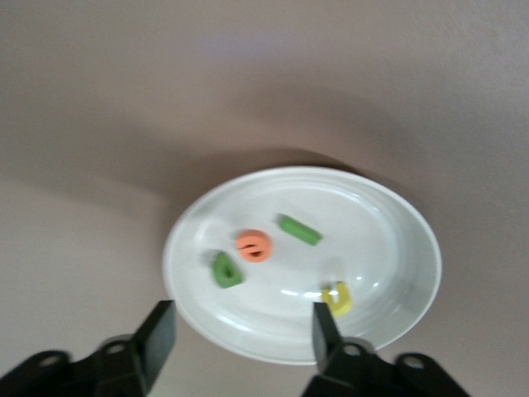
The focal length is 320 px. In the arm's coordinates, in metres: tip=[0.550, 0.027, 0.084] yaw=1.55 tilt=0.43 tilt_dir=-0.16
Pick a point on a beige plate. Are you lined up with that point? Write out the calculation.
Beige plate: pixel (397, 248)
Going straight down, the gripper lands at: (257, 222)
Error right in the image: about 0.104 m
Error up in the image: about -0.019 m
Image right, in the arm's axes = (cos(yaw), sin(yaw)) = (cos(1.55), sin(1.55)) = (0.021, 1.000)
Image up, in the arm's axes = (-sin(yaw), cos(yaw)) = (-1.000, 0.021)
Move = error right * image right + error up * image up = 0.104 * (0.021, 1.000) + (-0.019) * (-1.000, 0.021) = (0.021, 0.104) m
New position = tip + move = (0.550, 0.027) + (0.021, 0.104) = (0.571, 0.131) m
Length of the move = sqrt(0.021^2 + 0.104^2) = 0.106 m
Lined up (within 0.02 m)? 0.106 >= 0.02, so no
